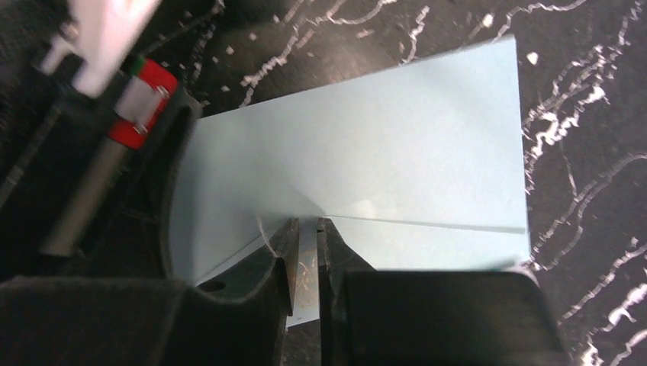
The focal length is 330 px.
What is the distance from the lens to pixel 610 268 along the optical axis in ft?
0.587

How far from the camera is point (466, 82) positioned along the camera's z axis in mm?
142

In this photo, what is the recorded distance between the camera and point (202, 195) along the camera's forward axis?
14.5 cm

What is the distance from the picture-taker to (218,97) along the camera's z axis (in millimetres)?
135

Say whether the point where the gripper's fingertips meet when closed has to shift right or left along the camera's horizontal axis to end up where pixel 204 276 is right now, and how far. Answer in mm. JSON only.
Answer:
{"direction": "left", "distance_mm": 49}

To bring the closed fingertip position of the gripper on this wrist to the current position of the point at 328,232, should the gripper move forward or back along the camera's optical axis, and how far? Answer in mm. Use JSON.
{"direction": "back", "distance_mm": 28}

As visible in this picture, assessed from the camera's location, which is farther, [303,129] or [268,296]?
[303,129]

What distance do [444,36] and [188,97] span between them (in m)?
0.105

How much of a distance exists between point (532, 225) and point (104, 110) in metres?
0.184

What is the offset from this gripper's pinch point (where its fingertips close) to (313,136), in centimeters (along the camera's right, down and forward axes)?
(0.3, -3.9, -0.7)

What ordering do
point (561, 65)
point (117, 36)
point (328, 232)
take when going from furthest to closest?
1. point (561, 65)
2. point (328, 232)
3. point (117, 36)

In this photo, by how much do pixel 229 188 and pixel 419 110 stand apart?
90 millimetres

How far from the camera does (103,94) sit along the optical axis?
67mm

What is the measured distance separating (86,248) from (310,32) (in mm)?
106

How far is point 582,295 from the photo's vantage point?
0.182 metres

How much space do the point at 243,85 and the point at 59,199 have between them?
8.2cm

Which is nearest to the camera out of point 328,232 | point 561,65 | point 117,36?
point 117,36

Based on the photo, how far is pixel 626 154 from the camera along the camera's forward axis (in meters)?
0.160

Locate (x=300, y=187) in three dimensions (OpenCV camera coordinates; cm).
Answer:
(-1.0, 0.1, 14.7)

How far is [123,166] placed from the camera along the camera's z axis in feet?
0.258

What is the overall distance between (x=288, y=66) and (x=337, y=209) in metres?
0.065

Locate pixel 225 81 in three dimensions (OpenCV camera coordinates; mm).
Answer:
(-40, -43, 133)

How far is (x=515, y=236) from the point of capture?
0.166 m

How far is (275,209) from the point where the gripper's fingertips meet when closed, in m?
0.016

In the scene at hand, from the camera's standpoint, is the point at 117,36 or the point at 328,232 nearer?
the point at 117,36

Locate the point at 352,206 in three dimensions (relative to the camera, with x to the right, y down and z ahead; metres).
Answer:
(0.013, 0.009, 0.152)

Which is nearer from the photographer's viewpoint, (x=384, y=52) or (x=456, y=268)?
(x=384, y=52)
